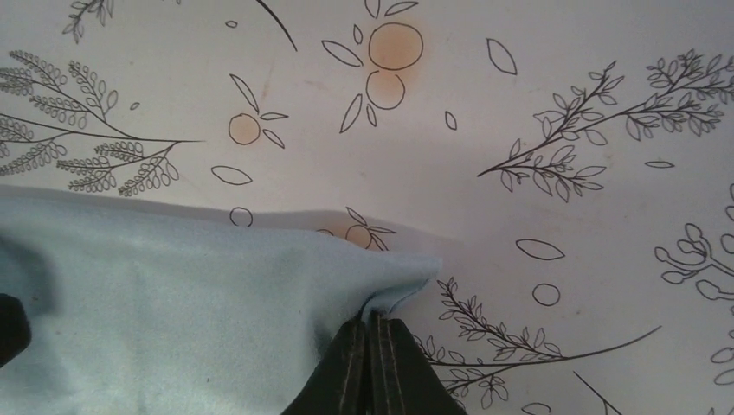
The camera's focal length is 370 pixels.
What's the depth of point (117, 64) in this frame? Roughly 0.097m
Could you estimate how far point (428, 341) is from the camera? Roughly 0.095m
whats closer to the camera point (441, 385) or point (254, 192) Point (441, 385)
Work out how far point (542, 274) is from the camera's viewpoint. Roughly 0.089m
